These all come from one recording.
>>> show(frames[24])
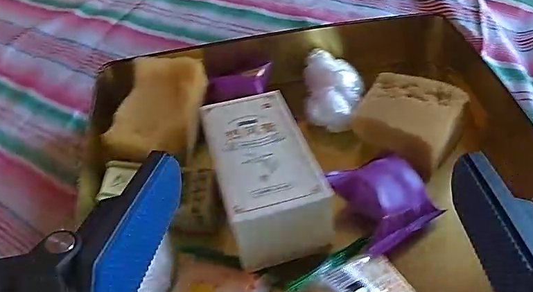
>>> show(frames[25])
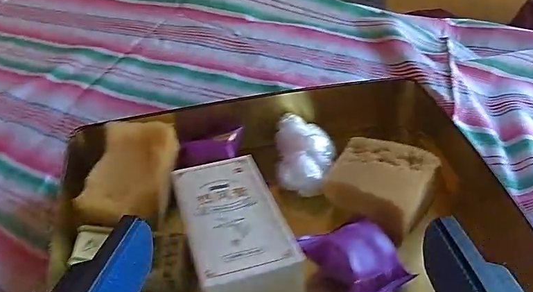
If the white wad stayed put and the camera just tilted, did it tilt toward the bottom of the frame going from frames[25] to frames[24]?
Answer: yes
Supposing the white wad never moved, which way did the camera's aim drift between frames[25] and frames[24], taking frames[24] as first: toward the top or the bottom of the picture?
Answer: the top
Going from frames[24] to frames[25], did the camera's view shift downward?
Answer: no
